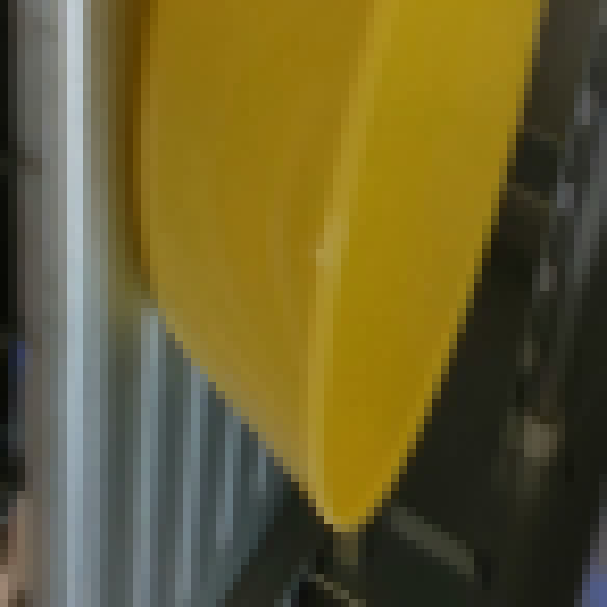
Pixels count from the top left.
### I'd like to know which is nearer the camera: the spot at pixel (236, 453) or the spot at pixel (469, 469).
The spot at pixel (236, 453).

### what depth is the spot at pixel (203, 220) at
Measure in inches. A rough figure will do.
7 in.

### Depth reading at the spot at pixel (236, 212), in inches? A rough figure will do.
7 in.

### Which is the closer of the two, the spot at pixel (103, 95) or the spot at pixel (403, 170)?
The spot at pixel (103, 95).

